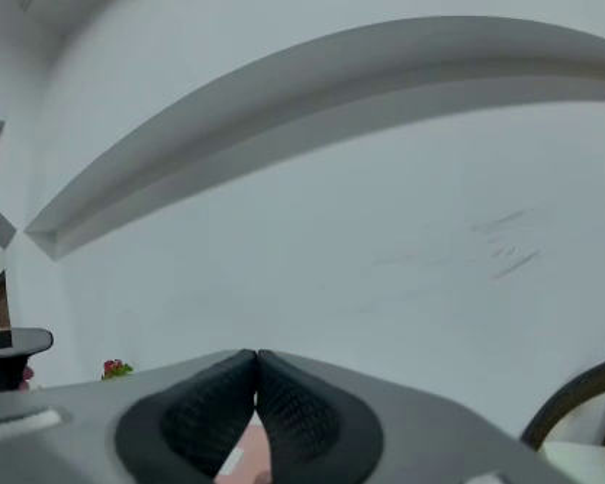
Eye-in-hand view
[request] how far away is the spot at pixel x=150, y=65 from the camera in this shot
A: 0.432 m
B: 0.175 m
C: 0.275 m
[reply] A
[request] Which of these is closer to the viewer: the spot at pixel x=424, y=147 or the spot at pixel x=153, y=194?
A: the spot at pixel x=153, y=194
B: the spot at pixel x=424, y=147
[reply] B
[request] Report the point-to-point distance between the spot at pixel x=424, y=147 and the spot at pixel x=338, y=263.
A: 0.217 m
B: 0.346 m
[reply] B
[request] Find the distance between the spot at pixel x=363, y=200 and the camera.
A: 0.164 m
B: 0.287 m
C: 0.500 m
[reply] C
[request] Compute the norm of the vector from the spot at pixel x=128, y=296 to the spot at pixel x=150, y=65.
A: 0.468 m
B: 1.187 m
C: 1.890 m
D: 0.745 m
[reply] D
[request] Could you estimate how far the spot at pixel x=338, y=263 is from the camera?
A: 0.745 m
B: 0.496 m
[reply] B
